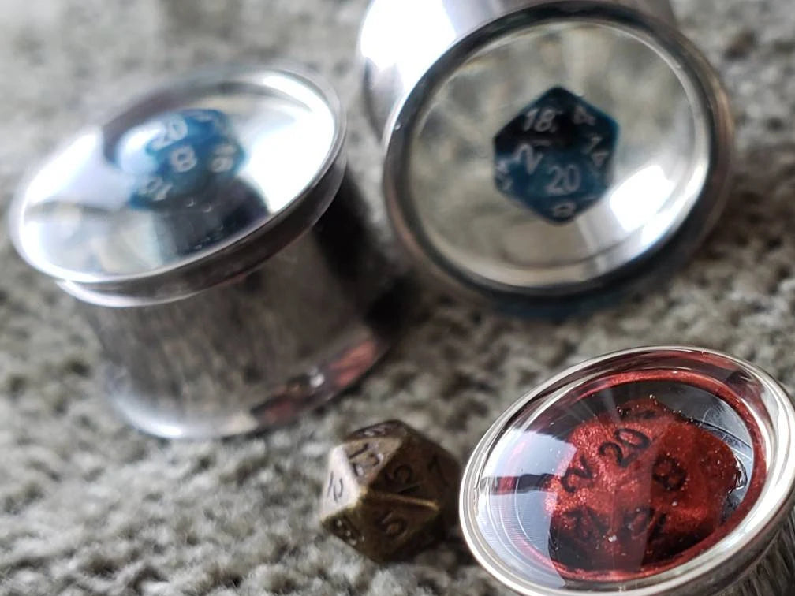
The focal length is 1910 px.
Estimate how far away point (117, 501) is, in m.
0.15
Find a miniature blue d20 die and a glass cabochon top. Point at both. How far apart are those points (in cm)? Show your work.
Miniature blue d20 die: at (557, 156), depth ≈ 15.4 cm
Glass cabochon top: at (175, 177), depth ≈ 15.1 cm
Gap across the image ≈ 3.0 cm
Depth gap = 15.4 - 15.1 = 0.3 cm
Distance = √(gap across the image² + depth gap²) = √(3.0² + 0.3²) = 3.0 cm
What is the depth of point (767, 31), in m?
0.18
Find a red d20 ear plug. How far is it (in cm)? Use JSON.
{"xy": [661, 559], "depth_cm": 11.4}
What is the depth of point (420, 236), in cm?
15.2
